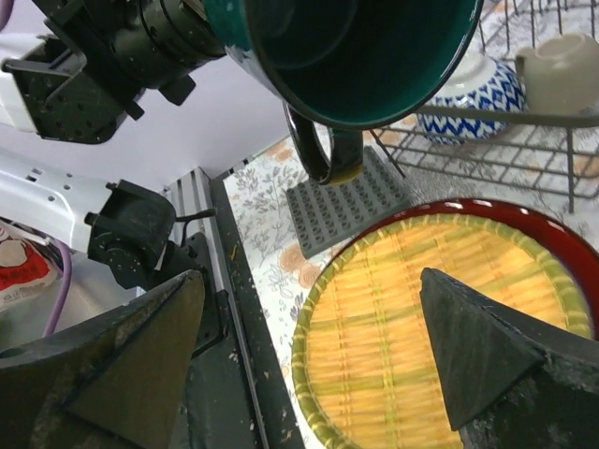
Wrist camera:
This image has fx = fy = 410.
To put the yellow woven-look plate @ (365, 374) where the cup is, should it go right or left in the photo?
right

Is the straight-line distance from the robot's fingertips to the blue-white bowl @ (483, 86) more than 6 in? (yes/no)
yes

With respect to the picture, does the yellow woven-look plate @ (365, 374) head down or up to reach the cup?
up

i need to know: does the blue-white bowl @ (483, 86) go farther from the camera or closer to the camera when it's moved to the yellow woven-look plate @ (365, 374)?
closer

